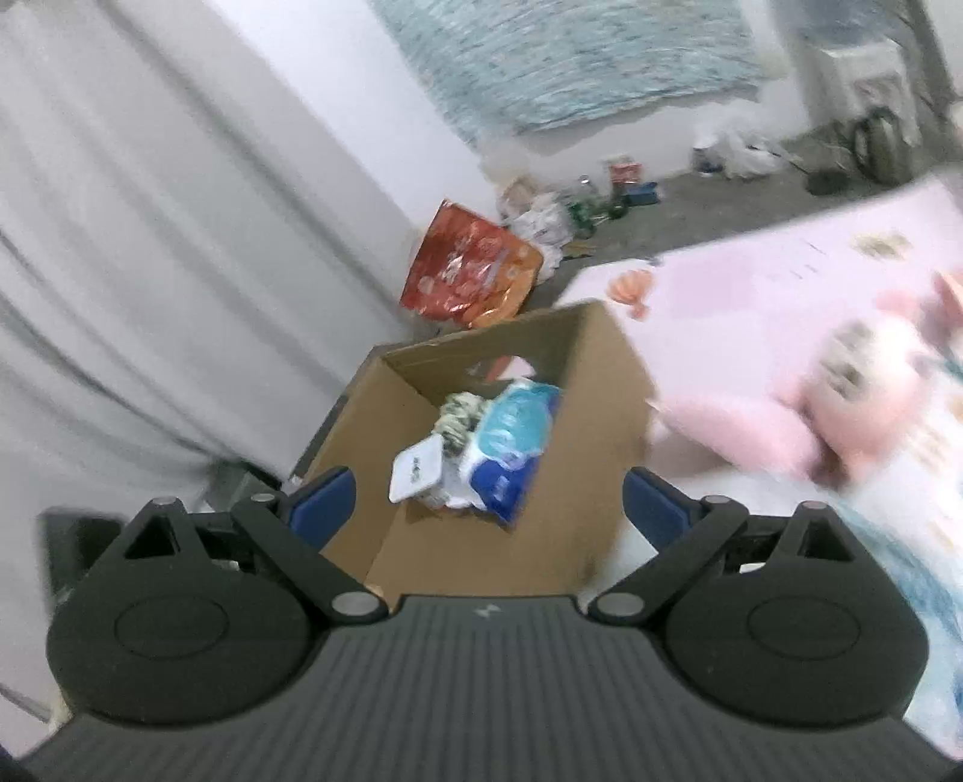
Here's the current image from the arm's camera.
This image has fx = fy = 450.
which is nearer, the red snack bag or the pink sheet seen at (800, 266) Answer: The pink sheet.
Between the blue patterned cloth seen at (571, 53) and the pink sheet, how far is it? Answer: 1.40 meters.
I'd like to know the width of the red snack bag. Answer: 0.41 meters.
